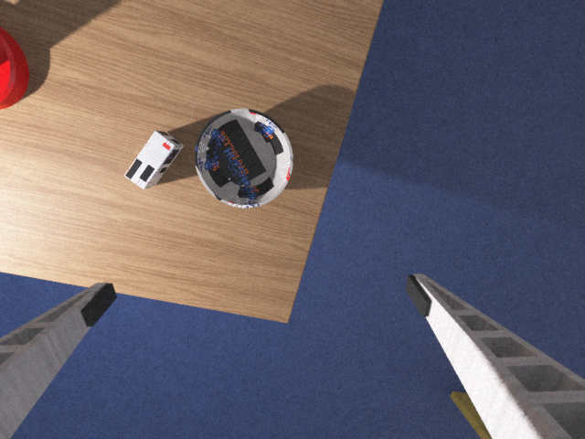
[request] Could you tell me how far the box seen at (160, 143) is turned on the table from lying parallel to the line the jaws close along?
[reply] About 50°.
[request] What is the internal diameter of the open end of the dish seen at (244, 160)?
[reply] About 10 centimeters.
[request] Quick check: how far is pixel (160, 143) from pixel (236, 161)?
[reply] About 9 centimeters.
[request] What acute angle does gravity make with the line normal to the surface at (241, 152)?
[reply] About 0°.
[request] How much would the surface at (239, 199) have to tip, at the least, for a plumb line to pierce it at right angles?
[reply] About 72°.
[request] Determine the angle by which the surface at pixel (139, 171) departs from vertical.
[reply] About 90°.
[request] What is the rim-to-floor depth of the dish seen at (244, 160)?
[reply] About 4 centimeters.
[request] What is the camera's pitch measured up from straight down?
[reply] About 15°.
